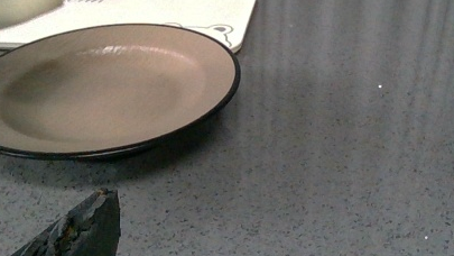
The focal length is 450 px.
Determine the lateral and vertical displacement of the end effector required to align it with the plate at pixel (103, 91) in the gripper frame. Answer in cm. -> It's 14.6 cm to the left and 12.5 cm down.
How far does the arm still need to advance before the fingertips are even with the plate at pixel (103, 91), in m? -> That'd be 0.279 m.
